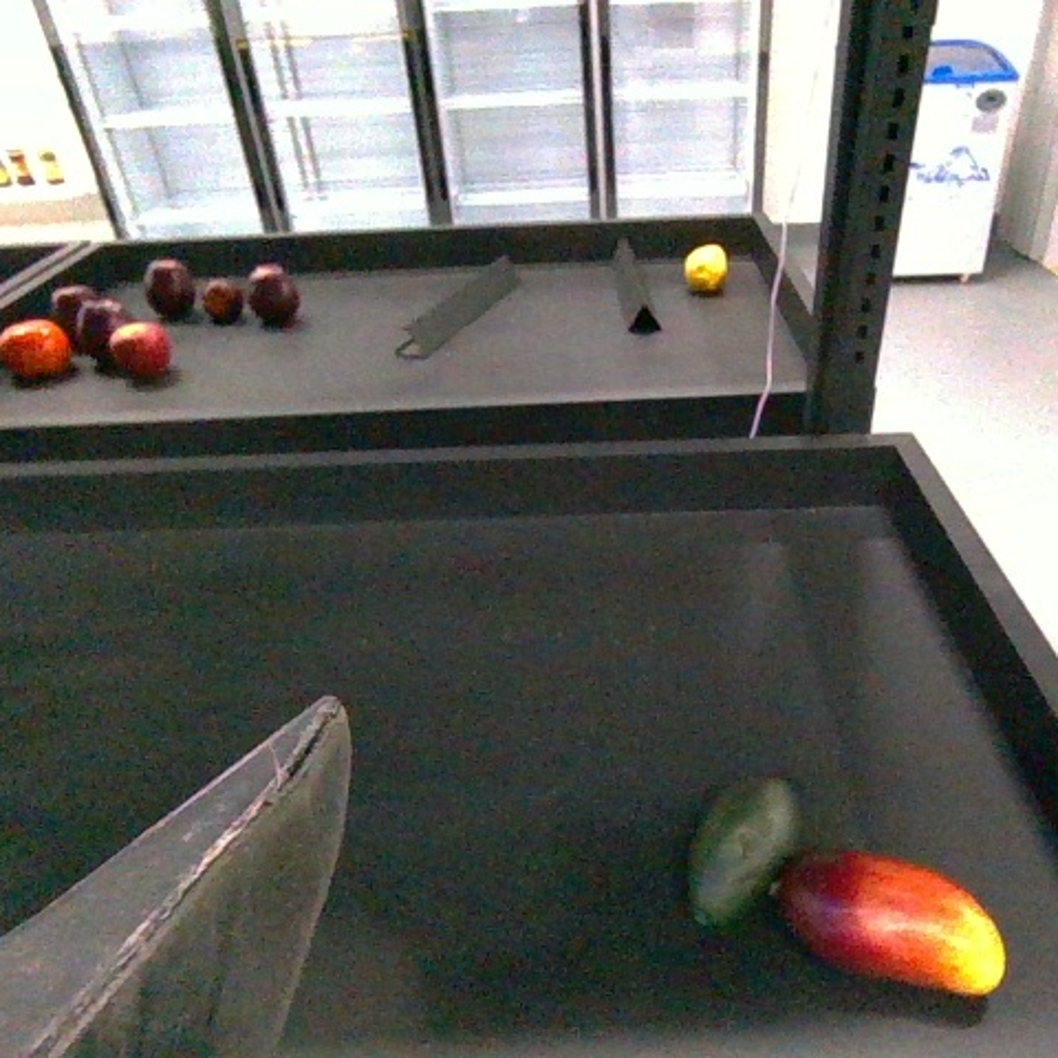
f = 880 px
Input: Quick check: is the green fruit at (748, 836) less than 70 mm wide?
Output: Yes.
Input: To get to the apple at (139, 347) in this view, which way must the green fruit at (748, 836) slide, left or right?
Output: left
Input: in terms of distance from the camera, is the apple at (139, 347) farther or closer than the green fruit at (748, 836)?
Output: farther
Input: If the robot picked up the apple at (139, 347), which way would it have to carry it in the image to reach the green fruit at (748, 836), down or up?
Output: down
